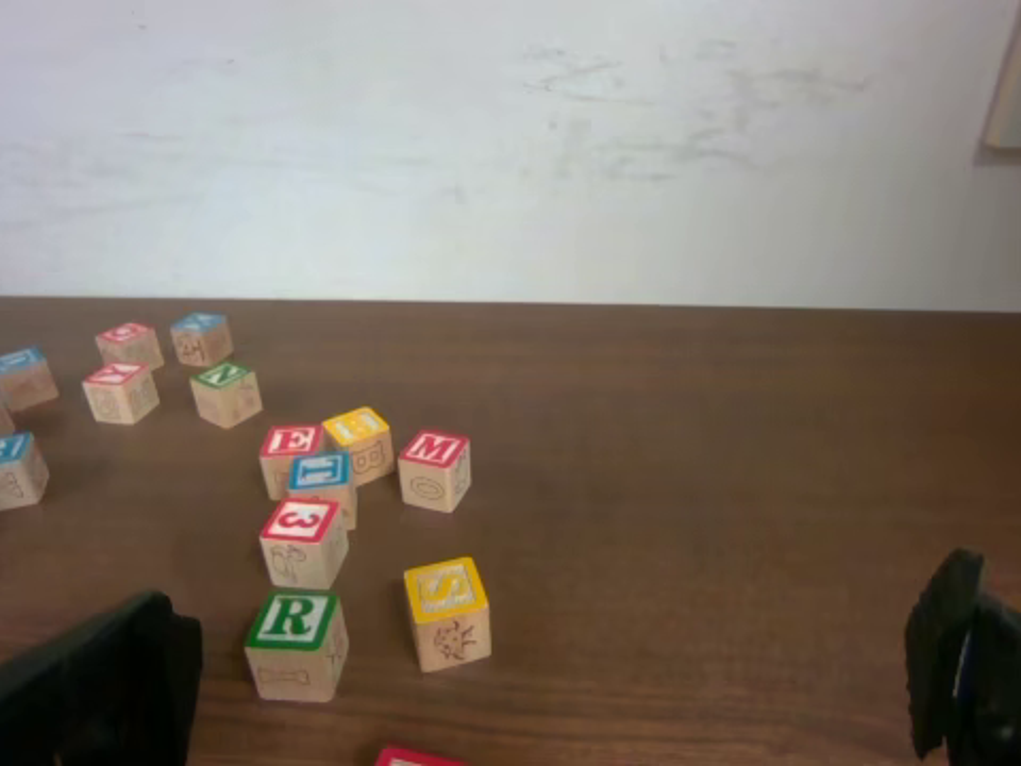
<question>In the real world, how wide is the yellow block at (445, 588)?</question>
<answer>approx. 3.0 cm</answer>
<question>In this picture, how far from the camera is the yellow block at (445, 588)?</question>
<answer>approx. 28.9 cm</answer>
